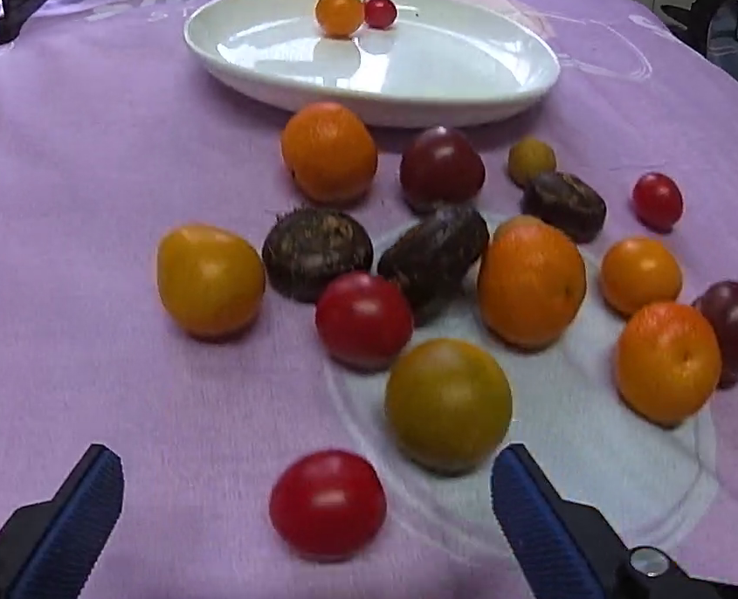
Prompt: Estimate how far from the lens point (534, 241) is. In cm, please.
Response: ~18 centimeters

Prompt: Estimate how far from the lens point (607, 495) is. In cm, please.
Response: ~16 centimeters

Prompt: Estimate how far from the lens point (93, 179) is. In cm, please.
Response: ~24 centimeters

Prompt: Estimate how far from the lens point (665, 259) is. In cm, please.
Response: ~20 centimeters

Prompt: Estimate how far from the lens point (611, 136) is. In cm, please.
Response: ~33 centimeters

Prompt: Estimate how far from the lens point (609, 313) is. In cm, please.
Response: ~22 centimeters

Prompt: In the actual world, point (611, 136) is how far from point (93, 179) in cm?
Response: ~32 centimeters

